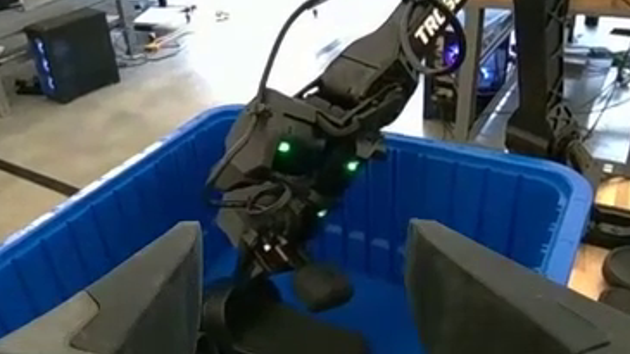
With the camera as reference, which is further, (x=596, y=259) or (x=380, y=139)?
(x=596, y=259)

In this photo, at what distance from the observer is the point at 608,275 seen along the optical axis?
2.278ft

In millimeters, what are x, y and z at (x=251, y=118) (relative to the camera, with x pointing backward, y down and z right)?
(-479, -51, -56)

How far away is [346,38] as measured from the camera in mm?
3994

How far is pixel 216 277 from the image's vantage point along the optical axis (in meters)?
0.737

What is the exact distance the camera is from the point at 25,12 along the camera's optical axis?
3201mm

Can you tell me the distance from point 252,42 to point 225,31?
37.7cm

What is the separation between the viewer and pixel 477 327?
0.270 feet

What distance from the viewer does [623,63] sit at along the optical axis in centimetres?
290.7

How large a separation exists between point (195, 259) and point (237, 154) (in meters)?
0.393

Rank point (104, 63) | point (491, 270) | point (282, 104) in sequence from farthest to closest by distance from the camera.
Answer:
1. point (104, 63)
2. point (282, 104)
3. point (491, 270)

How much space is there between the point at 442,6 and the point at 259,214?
0.244 metres

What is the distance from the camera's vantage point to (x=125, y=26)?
3.834 metres

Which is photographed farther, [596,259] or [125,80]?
[125,80]

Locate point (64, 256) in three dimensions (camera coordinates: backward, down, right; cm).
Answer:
(-53.7, 7.9, -25.0)

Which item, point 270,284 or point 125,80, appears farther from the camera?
point 125,80

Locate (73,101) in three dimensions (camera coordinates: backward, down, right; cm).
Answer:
(-335.3, -47.6, -152.1)

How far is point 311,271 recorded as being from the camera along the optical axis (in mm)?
524

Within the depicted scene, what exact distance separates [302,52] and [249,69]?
41.1 centimetres

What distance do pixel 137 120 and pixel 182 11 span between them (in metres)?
1.758

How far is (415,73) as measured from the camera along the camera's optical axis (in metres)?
0.503

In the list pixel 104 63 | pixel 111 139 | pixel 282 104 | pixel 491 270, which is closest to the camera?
pixel 491 270

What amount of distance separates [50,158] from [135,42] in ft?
5.062
